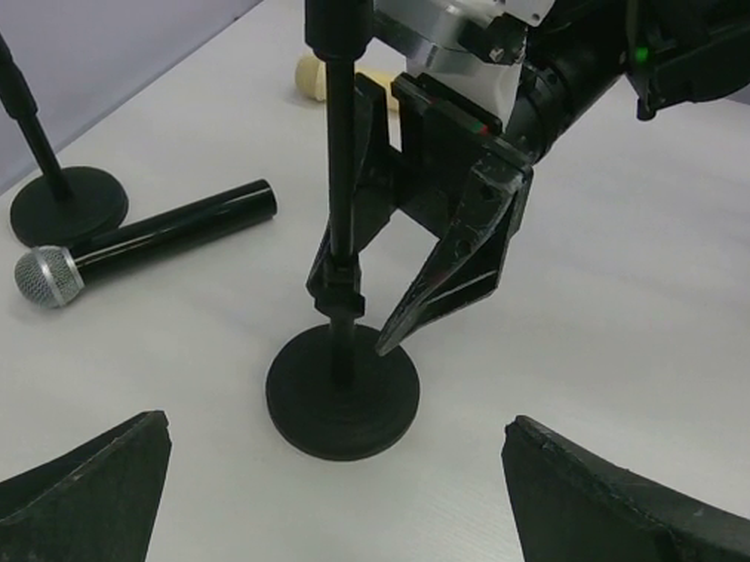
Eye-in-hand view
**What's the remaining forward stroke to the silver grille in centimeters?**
Depth-wise, along the approach, the silver grille lies in front of the fingers by 25.8 cm.

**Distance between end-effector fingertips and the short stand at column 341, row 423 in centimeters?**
The gap from the gripper tips to the short stand at column 341, row 423 is around 26.4 cm.

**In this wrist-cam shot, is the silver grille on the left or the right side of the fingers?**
From the hand's current position, the silver grille is to the left.

